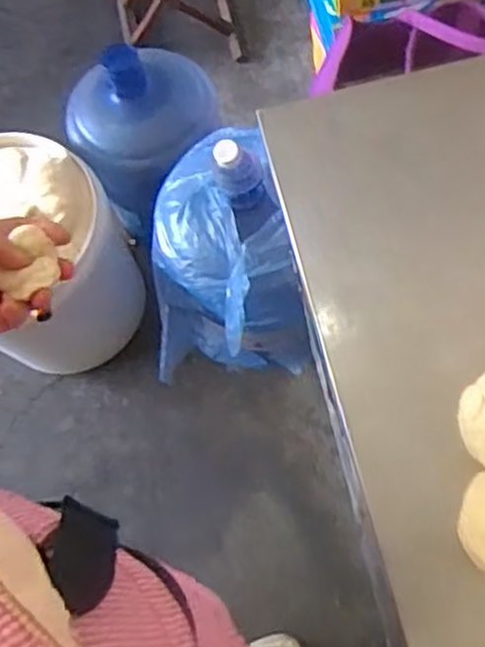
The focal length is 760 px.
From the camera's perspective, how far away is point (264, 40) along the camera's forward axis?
5.342 feet

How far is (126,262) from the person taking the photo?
4.238 ft

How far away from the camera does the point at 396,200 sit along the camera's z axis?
60.0 cm

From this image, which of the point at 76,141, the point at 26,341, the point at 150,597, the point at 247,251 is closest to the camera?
the point at 150,597

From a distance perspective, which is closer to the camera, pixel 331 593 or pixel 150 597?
pixel 150 597

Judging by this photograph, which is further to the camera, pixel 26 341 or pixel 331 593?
pixel 26 341

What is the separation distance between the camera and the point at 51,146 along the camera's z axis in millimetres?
1175

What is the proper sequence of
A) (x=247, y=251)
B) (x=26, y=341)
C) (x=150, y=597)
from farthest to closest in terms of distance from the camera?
(x=26, y=341) > (x=247, y=251) > (x=150, y=597)

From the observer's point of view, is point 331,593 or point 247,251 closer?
point 247,251

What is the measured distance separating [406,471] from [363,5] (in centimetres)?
62.8

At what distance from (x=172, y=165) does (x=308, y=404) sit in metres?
0.478

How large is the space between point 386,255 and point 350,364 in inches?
3.57

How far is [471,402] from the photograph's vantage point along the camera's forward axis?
20.14 inches

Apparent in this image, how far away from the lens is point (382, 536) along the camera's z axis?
554 millimetres

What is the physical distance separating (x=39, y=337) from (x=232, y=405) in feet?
1.153

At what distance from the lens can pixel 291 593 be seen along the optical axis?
1.265 meters

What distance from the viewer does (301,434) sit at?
1.336m

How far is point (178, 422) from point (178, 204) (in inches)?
17.79

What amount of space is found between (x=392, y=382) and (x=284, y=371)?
78.7 cm

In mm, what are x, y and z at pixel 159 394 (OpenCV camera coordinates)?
(-140, 120, 1394)

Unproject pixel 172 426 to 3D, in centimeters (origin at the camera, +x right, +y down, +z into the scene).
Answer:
(-11.6, 17.3, 138.2)

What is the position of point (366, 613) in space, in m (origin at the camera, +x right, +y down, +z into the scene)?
(0.195, 0.442, 1.219)

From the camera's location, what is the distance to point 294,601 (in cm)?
125.9
